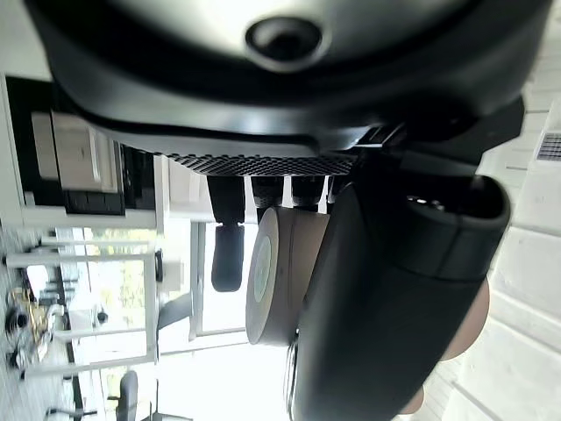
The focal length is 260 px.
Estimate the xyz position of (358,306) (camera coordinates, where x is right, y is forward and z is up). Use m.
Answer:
(0.018, 0.072, -0.023)

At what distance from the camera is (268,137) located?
6.2 cm

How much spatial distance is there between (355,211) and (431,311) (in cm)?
3.2

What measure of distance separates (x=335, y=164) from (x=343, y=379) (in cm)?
6.7

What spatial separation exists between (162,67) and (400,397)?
0.10 m

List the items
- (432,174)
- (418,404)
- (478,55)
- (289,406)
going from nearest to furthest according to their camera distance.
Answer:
(478,55) < (432,174) < (289,406) < (418,404)

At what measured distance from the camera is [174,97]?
5.0 centimetres

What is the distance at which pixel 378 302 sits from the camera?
70 mm

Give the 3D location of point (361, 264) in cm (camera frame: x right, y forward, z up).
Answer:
(1.8, 6.9, -1.1)

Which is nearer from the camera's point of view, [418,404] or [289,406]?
[289,406]

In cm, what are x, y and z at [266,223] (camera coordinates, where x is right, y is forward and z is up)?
(-1.3, 12.9, -0.1)

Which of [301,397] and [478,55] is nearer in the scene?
[478,55]

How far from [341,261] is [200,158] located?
0.05m

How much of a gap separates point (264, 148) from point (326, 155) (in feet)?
0.07

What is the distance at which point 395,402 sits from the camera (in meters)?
0.08

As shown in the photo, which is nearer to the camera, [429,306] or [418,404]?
[429,306]

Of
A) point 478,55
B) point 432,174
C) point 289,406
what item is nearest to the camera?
point 478,55

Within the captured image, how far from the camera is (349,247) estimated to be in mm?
72

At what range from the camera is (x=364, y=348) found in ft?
0.25

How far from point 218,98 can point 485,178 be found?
0.07 metres

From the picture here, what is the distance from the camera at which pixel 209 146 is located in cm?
6.9

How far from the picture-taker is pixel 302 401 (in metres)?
0.08

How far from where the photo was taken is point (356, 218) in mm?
70
